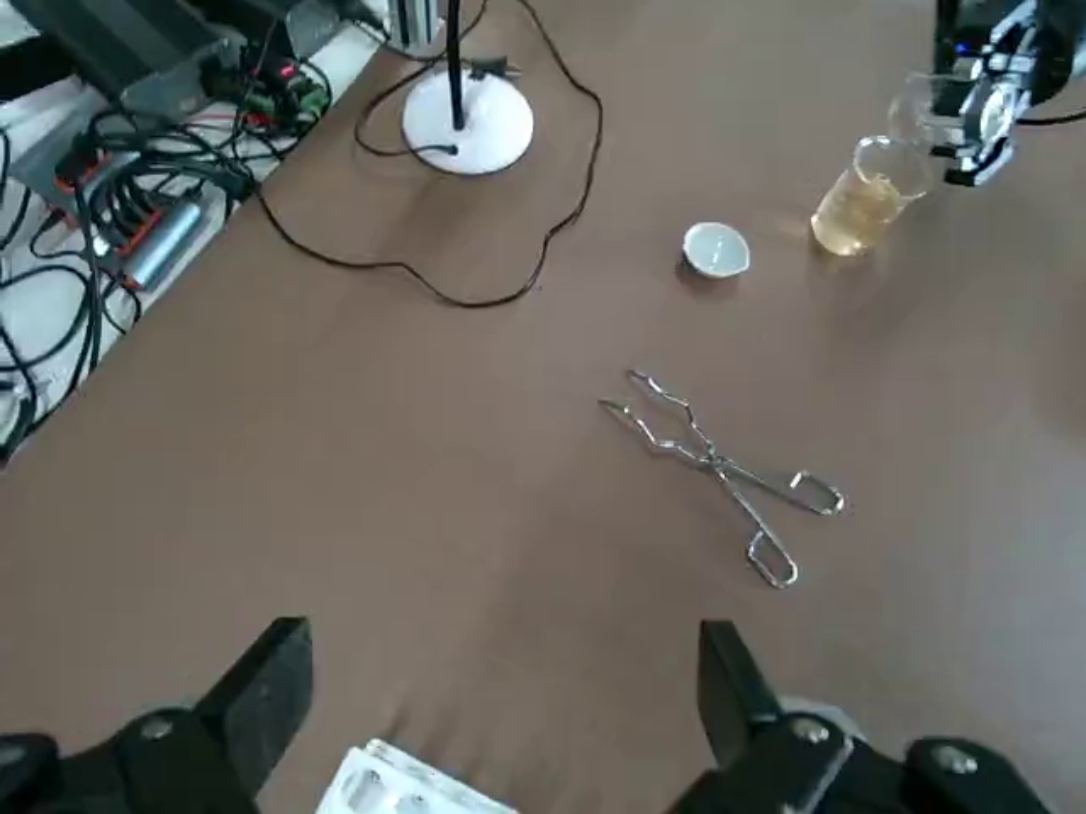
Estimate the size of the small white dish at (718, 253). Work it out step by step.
Actual span ≈ 6.7 cm
Edge pixels: (684, 250), (749, 250)
Span in pixels = 749 - 684 = 65 px
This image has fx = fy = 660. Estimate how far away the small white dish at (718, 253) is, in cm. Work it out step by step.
Distance = focal length · actual span / span in pixels = 660 · 6.7 / 65 = 68.0 cm
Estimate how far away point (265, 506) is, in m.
0.537
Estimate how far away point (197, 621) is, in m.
0.498
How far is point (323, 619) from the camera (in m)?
0.509
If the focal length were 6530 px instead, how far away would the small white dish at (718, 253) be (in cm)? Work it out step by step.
Distance = focal length · actual span / span in pixels = 6530 · 6.7 / 65 = 673.1 cm
